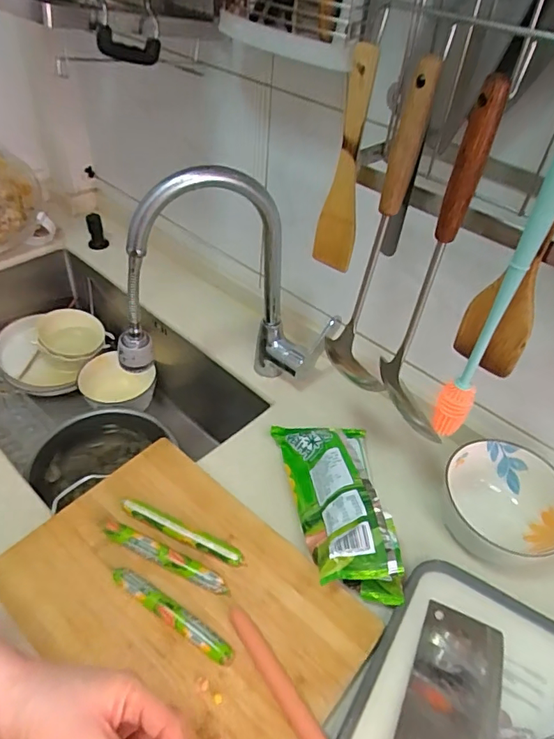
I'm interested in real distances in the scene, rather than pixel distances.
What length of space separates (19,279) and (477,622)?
1058 mm

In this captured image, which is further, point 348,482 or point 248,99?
point 248,99

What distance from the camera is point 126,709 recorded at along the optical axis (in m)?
0.34

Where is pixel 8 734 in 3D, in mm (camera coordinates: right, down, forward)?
(-166, 225, 307)

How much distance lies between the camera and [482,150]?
0.36 metres

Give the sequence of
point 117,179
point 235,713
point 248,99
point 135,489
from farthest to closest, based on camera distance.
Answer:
point 117,179
point 248,99
point 135,489
point 235,713

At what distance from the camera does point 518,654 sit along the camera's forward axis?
1.672 feet

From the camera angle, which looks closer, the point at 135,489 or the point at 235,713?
the point at 235,713

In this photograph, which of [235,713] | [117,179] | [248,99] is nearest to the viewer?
[235,713]

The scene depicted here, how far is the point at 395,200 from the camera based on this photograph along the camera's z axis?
0.43 m

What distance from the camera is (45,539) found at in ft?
1.83

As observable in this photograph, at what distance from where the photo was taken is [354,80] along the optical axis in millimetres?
425

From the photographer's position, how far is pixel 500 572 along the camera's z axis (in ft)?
1.92

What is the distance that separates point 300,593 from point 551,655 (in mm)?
264

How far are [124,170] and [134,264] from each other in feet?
1.86

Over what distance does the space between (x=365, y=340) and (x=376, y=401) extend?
0.09 metres

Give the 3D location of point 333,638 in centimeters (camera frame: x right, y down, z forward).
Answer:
(5.8, 27.5, 50.8)

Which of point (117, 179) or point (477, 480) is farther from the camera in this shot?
point (117, 179)

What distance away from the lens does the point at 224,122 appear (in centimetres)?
80.1

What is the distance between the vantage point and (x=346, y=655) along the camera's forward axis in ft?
1.63

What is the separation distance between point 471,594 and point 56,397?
831mm

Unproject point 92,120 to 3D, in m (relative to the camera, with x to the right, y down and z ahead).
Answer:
(-0.352, -0.476, 0.948)

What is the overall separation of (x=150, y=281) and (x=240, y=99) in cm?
36.2
